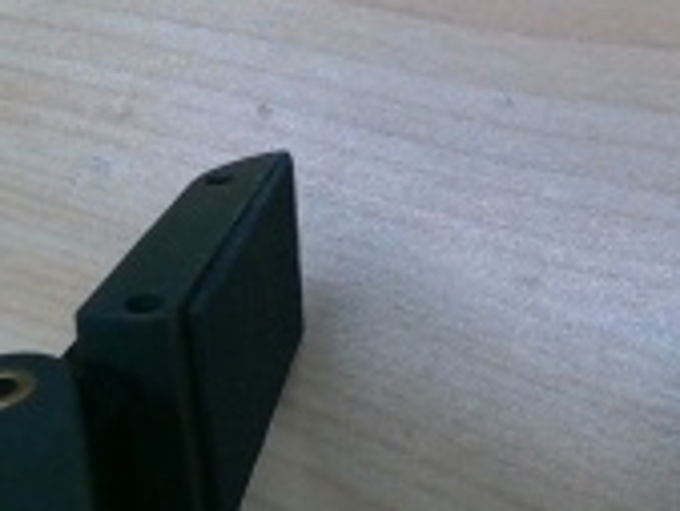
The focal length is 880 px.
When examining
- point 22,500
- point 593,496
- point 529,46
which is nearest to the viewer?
point 22,500

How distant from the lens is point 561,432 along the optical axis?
10.3 centimetres

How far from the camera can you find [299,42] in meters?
0.129

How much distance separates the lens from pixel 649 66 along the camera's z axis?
0.120 meters

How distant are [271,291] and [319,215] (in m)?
0.033

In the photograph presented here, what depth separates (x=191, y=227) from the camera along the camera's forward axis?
81 mm

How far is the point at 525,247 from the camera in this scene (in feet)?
0.368

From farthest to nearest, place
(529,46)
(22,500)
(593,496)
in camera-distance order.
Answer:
(529,46) → (593,496) → (22,500)

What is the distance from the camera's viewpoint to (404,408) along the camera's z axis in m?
0.107

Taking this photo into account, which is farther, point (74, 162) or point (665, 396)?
point (74, 162)

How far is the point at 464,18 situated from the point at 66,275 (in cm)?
6.5

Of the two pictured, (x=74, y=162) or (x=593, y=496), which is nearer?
(x=593, y=496)

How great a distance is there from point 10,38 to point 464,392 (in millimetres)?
85

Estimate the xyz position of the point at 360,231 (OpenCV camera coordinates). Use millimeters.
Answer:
(3, -3, 117)

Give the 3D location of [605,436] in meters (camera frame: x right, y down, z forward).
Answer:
(0.032, 0.022, 0.102)

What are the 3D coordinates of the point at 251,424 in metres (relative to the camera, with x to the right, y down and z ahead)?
(-0.007, 0.015, 0.081)

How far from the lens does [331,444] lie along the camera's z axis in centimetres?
10.7

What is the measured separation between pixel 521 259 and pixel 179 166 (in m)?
0.048

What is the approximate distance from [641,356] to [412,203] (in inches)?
1.41

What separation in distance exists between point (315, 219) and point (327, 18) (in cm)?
3.3

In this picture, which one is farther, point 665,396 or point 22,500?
point 665,396

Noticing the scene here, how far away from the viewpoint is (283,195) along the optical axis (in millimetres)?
91

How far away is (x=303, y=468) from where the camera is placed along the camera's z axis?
10.6 centimetres
